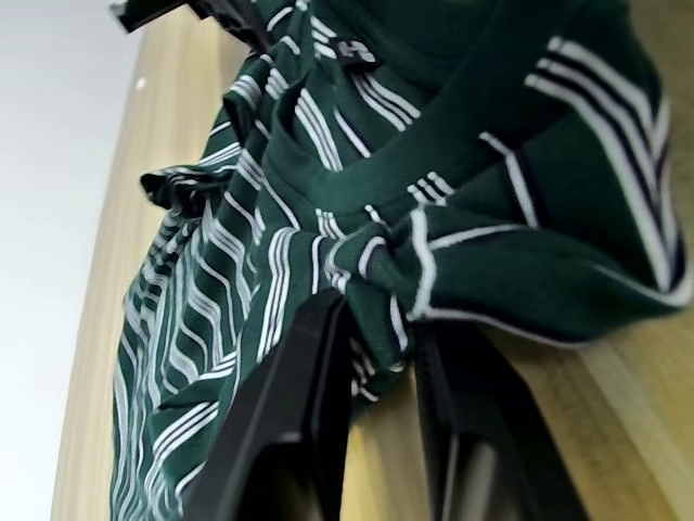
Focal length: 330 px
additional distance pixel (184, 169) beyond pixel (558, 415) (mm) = 157
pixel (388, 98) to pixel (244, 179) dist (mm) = 95
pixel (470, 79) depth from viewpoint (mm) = 93
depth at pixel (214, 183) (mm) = 221
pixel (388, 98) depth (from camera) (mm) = 129
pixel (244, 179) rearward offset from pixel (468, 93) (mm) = 91
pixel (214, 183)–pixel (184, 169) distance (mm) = 34
